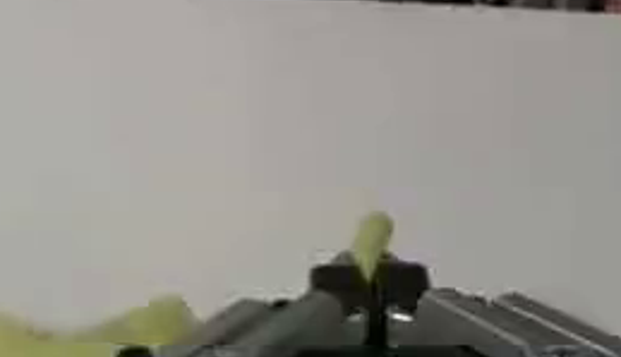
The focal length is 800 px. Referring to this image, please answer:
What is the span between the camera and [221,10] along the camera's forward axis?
54.8 cm

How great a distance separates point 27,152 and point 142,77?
0.09 m

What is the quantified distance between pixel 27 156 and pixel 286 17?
0.20 metres

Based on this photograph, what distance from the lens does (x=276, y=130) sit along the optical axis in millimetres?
415

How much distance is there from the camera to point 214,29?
0.52 meters

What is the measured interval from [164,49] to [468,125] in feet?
0.69

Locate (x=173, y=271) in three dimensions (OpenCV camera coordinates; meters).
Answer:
(-0.055, 0.037, 0.328)

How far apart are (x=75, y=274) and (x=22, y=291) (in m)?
0.02

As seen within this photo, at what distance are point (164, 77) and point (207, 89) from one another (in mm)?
32

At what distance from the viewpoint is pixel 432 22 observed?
1.676 feet

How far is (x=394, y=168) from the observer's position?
37.8cm

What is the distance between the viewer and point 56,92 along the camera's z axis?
465 millimetres

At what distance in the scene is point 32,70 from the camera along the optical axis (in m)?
0.49

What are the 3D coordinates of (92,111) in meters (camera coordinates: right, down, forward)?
(-0.120, -0.038, 0.442)

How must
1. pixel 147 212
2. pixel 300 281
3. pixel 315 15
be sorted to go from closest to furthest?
pixel 300 281, pixel 147 212, pixel 315 15

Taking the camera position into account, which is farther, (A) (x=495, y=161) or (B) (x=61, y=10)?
(B) (x=61, y=10)

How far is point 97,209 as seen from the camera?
36.7cm

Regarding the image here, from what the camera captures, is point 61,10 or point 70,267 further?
point 61,10

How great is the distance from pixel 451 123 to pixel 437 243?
0.10 meters

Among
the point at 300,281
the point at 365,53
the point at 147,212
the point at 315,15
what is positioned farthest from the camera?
the point at 315,15

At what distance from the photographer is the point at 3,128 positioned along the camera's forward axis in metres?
0.43

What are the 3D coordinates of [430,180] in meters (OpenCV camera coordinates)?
(0.056, 0.001, 0.368)

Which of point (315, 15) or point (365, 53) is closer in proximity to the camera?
point (365, 53)
